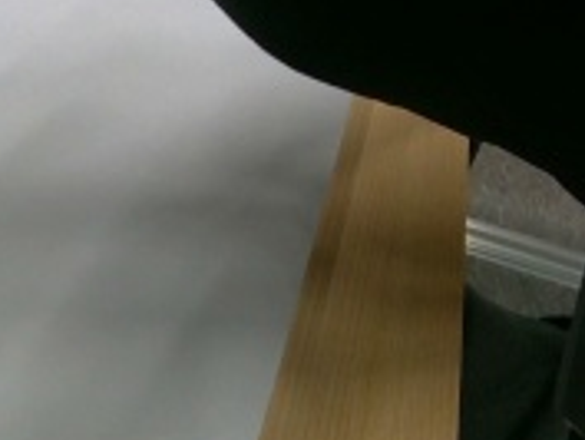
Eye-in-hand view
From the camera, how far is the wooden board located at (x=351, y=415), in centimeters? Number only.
21.0
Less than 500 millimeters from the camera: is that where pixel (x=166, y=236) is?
yes
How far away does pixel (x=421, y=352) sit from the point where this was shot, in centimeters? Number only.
23.7
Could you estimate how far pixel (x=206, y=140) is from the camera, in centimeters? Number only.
26.8
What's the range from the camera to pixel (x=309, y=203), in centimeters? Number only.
25.3
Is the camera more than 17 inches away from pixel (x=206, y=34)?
no
